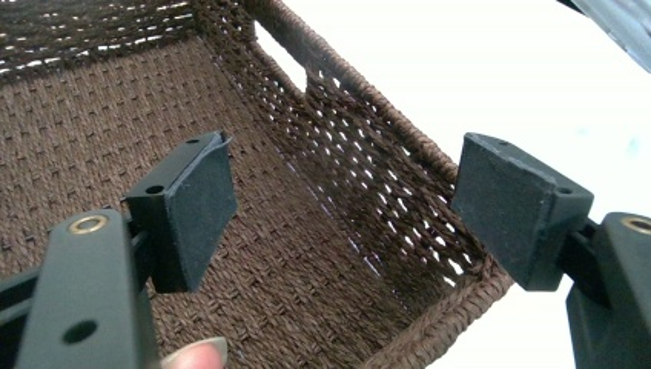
Give the depth of point (458,74) relative to the camera. Answer: 0.384 m.
Give the depth of point (462,194) relative to the camera. Answer: 0.109 m.
Give the depth of point (181,219) relative to the camera. Answer: 0.079 m.
Give the depth of point (160,140) relative to the camera. Answer: 0.276 m.
Give the depth of point (286,223) relative to the camera. Answer: 0.245 m.
Give the depth of point (444,140) relative to the camera. Answer: 0.317 m.
Where along the depth axis is point (373,275), counting from the camera? Answer: 0.229 m.
